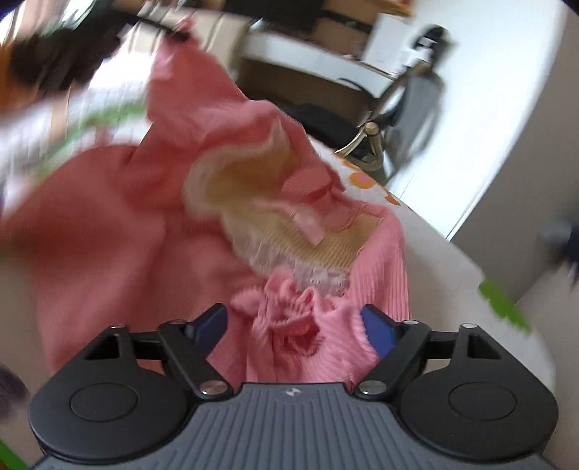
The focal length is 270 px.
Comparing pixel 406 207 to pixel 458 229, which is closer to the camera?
pixel 406 207

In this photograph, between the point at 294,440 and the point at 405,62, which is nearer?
the point at 294,440

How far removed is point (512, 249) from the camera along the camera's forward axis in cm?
68.5

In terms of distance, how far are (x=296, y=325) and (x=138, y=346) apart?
4.46 inches

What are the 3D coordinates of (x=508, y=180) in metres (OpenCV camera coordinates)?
(0.583, -0.180, 0.549)

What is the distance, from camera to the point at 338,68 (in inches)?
52.17

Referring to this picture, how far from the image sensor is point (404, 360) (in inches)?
2.61

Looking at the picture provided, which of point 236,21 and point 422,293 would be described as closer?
point 422,293

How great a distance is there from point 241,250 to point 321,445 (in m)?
0.189

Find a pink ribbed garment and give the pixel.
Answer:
(109, 217)

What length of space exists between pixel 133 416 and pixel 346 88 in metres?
2.091

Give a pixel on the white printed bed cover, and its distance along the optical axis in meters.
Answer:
(434, 253), 0.336 meters

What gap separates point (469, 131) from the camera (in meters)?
0.660

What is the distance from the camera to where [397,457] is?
0.116ft

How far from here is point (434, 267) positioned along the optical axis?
311 millimetres

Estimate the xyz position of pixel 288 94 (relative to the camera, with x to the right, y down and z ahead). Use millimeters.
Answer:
(-51, -1141, 1784)

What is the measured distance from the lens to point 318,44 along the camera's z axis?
1593mm

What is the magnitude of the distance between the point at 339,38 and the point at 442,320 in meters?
2.121

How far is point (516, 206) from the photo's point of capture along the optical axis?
59.1cm
